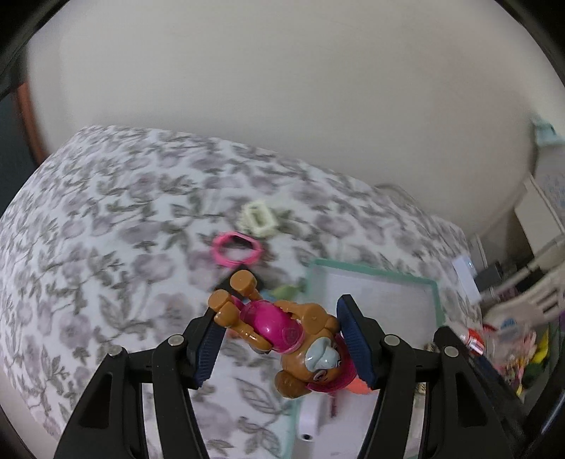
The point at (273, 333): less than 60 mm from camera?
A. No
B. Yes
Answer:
A. No
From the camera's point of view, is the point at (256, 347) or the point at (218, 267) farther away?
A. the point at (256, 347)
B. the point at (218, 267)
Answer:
B. the point at (218, 267)
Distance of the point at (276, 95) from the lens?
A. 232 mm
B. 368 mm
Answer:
B. 368 mm
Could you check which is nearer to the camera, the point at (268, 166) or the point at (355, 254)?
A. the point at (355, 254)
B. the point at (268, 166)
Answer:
A. the point at (355, 254)
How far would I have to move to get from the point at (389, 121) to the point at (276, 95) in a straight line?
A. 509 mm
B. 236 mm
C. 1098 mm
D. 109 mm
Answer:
B. 236 mm
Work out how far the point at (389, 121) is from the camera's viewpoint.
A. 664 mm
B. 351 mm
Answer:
B. 351 mm
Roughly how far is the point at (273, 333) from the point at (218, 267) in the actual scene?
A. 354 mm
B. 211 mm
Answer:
B. 211 mm
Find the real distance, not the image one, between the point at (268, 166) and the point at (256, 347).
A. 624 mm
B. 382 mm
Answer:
B. 382 mm
